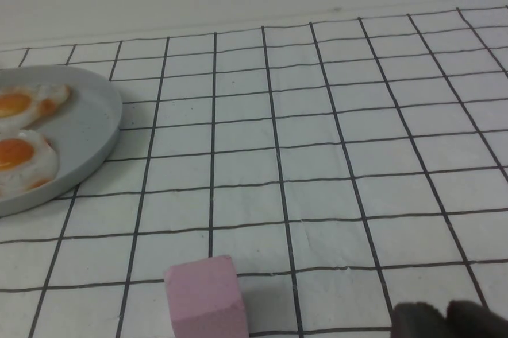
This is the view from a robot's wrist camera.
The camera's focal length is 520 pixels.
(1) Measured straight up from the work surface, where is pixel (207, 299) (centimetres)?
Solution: around 3.8 cm
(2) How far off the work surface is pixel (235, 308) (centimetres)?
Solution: around 3.6 cm
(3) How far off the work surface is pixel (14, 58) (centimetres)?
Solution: around 0.0 cm
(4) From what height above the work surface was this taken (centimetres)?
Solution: around 23.3 cm
